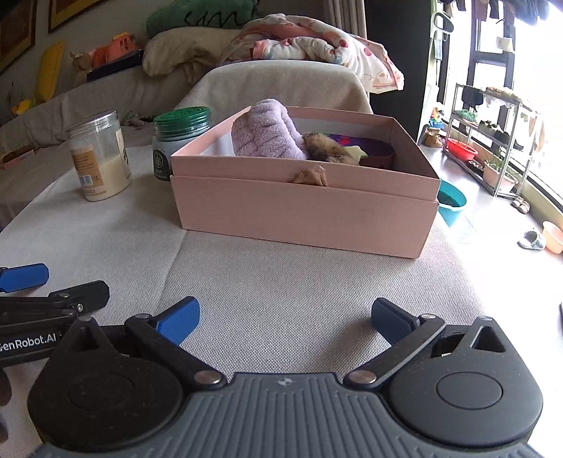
### How far away does the point at (403, 229) sit from the point where this was shot in metres? No need to be exact. Number only.
0.17

### between the point at (335, 316) and the point at (232, 216) which is further from camera
point at (232, 216)

### Who's farther from the camera here, the point at (301, 39) or the point at (231, 68)?
point at (301, 39)

### distance from camera to the point at (502, 193) in metres? No need to be exact. Number only.
1.47

### Estimate the camera's range to the point at (338, 57). In metres, please. No need to be exact. Number only.
0.43

